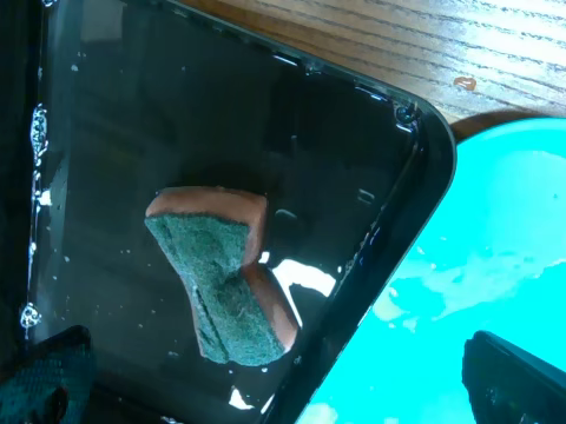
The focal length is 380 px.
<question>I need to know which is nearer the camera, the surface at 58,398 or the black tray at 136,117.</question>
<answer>The surface at 58,398</answer>
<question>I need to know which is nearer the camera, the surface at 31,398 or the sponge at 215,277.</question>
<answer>The surface at 31,398</answer>
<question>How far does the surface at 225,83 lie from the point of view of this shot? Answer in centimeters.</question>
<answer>Approx. 16.6cm</answer>
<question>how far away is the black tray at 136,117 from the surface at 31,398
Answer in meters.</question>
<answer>Approx. 0.137m</answer>
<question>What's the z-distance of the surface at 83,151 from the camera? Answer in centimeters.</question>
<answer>Approx. 19.4cm</answer>
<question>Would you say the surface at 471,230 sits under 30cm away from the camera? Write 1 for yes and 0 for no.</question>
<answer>1</answer>
